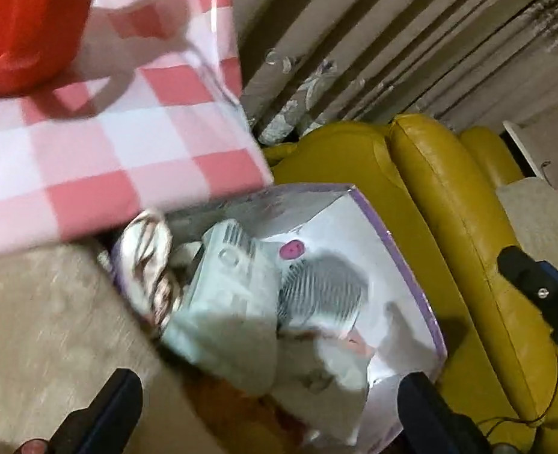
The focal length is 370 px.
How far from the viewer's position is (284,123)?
1.176 meters

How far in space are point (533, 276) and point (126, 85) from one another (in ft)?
1.050

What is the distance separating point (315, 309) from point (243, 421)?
12.8cm

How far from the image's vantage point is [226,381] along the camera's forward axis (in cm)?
24.7

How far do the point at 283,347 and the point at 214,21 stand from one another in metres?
0.325

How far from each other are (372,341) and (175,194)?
1.125 feet

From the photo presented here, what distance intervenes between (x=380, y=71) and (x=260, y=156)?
1.011 m

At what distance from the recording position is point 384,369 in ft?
1.474

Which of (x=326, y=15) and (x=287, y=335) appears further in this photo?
(x=326, y=15)

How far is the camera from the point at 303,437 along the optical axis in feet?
0.991

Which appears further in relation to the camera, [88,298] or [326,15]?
[326,15]

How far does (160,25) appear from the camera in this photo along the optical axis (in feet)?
1.133

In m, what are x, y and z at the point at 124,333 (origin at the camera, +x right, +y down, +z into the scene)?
(-0.073, 0.048, 0.158)

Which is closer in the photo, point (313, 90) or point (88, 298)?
point (88, 298)

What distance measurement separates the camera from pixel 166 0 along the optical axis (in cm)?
33.4

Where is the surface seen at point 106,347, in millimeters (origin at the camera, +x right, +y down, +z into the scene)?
(-73, 49, 137)

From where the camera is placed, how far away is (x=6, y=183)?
0.176 meters

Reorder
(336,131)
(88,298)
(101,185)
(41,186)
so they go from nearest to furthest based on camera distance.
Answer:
(88,298) → (41,186) → (101,185) → (336,131)

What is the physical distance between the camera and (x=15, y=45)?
0.159 meters

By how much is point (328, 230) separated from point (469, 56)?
54.54 inches

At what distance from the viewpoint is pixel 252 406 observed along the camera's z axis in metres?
0.268

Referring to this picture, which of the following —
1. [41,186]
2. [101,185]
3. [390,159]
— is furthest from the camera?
[390,159]

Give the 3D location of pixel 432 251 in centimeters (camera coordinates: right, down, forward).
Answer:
(25.9, 3.7, 58.9)
